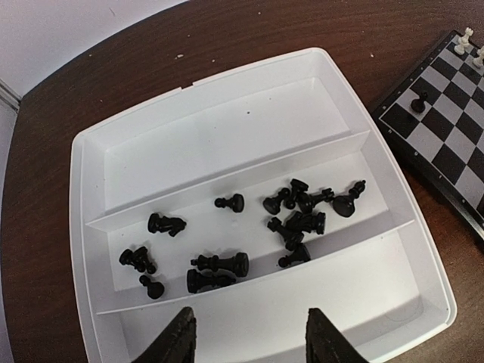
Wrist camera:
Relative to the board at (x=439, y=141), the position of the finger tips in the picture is lower.
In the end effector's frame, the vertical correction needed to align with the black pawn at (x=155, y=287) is 6.7 cm down.
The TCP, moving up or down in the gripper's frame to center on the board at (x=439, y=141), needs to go 4.7 cm up.
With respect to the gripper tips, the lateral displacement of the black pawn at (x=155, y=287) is 7.9 cm to the left.
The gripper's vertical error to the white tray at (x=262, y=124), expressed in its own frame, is 4.3 cm up.
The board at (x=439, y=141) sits 19.4 cm from the camera.
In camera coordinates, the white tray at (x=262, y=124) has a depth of 24.3 cm.
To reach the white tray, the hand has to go right.
